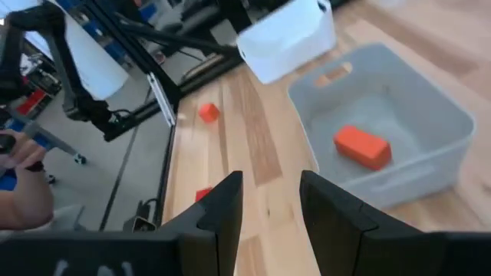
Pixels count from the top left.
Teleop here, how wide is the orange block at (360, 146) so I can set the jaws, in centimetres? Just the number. 3.6
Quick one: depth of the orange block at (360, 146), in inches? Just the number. 11.6
